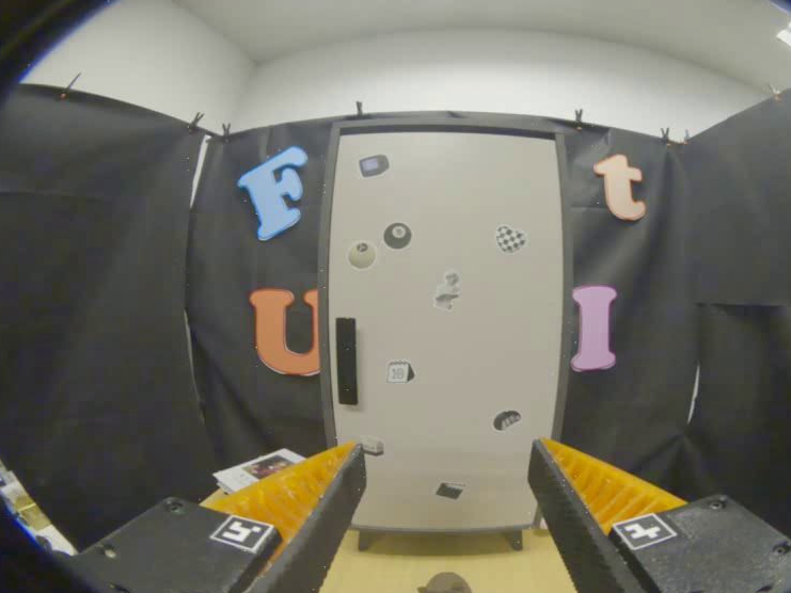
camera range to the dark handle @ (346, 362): 52 centimeters.
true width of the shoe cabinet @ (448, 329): 36 centimeters.
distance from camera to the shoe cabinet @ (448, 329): 52 centimeters.
